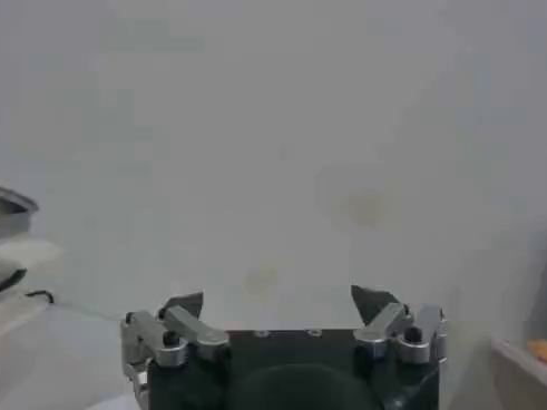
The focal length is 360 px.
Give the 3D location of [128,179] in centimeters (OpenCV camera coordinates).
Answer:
(-26.6, -4.6, 65.7)

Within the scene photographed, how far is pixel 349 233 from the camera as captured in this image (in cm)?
65.0

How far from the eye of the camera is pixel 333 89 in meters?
0.631

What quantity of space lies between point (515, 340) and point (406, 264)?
245 mm

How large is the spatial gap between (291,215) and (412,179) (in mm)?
220

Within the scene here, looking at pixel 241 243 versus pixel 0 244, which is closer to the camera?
pixel 0 244

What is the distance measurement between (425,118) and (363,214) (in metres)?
0.194

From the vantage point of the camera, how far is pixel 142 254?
0.659 meters

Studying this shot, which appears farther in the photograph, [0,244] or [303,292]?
[303,292]

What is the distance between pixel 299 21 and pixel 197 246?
430 millimetres

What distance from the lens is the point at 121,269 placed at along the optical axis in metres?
0.661

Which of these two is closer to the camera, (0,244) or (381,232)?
(0,244)

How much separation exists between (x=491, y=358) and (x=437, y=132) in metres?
0.422

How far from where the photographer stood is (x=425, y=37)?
2.040 ft

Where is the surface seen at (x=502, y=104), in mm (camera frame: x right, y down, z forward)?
(392, -172, 631)

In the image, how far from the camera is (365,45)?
624 mm

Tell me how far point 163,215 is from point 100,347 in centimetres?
23.8

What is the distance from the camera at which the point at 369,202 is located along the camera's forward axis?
2.116ft

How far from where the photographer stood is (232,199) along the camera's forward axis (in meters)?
0.650

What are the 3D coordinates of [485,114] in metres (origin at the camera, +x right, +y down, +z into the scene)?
(0.363, -0.155, 0.632)

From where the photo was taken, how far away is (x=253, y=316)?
664mm
